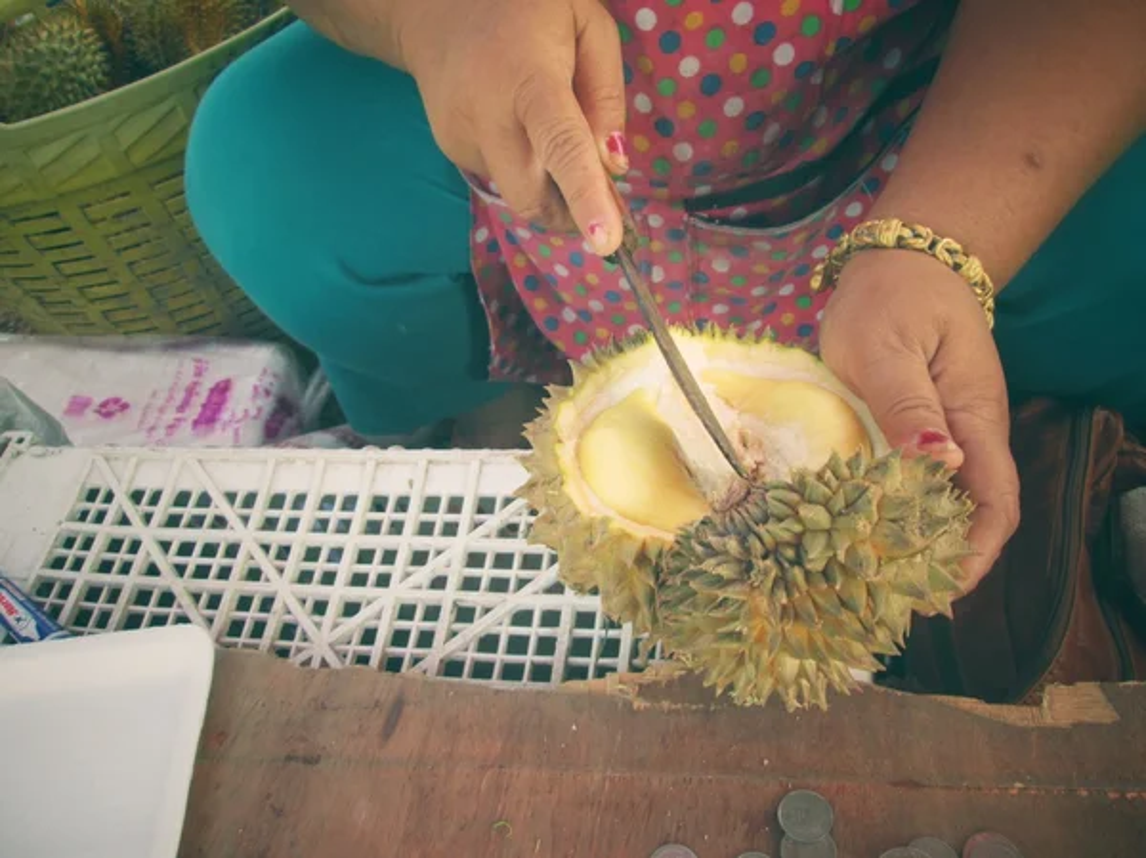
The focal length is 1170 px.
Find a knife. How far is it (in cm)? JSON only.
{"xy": [667, 337], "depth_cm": 45.7}
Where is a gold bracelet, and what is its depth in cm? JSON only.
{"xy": [908, 241], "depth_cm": 53.6}
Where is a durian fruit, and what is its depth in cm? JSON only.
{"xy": [738, 536], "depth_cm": 45.4}
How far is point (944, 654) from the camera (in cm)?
61.2
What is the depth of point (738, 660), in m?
0.482
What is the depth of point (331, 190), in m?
0.726
